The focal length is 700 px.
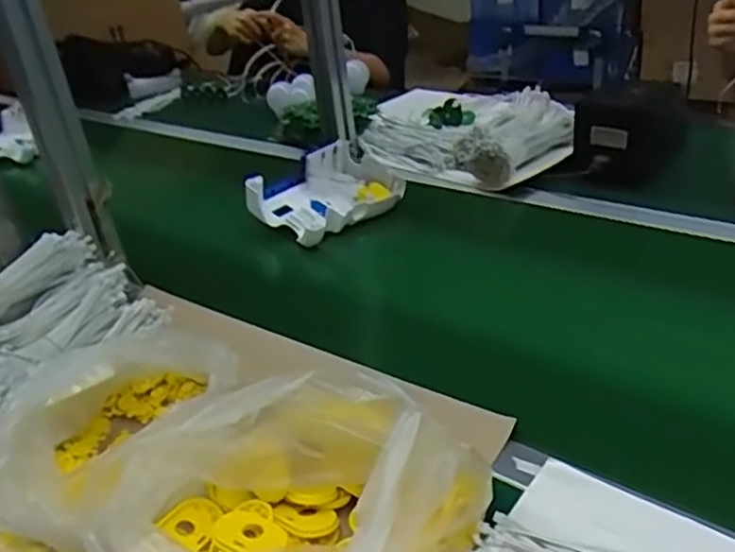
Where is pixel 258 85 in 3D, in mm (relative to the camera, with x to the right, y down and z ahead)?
(-246, -429, 1576)

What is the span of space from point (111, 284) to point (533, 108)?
0.71m

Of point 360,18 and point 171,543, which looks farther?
point 360,18

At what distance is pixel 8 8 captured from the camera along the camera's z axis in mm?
708

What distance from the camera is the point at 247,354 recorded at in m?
0.58

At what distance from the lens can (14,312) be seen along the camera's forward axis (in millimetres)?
745

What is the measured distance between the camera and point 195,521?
510 mm

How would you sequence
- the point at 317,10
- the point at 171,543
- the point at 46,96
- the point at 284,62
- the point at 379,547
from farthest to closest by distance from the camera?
the point at 284,62
the point at 317,10
the point at 46,96
the point at 171,543
the point at 379,547

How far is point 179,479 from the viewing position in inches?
19.55

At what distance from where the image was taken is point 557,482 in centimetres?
51.4

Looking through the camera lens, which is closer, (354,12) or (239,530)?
(239,530)

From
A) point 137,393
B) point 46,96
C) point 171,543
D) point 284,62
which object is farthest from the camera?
point 284,62

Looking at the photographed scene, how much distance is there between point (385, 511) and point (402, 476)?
22 mm

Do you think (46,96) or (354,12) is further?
(354,12)

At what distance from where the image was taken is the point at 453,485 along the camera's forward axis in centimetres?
44.7

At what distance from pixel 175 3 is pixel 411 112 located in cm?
105.0

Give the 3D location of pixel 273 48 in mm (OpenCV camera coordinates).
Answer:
(-213, -514, 1584)

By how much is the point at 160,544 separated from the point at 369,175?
64.1 cm

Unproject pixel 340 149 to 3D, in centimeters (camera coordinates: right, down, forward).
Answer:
(-3.9, -18.1, 100.6)

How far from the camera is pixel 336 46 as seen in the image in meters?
1.04

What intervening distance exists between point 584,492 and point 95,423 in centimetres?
40.8

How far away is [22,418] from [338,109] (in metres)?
0.70

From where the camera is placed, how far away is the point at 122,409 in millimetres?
636
